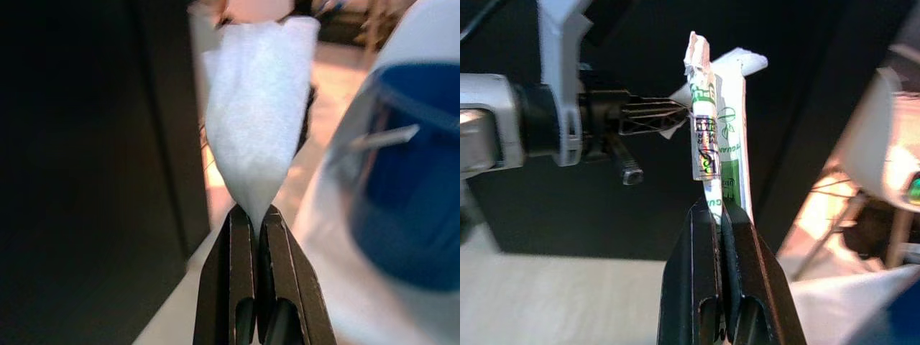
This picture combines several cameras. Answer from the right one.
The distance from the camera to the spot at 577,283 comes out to 876 millimetres.
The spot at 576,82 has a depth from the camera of 193 millimetres.
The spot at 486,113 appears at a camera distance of 174 millimetres.
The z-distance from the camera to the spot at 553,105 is 197 millimetres.
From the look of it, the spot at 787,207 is 824 millimetres from the camera.
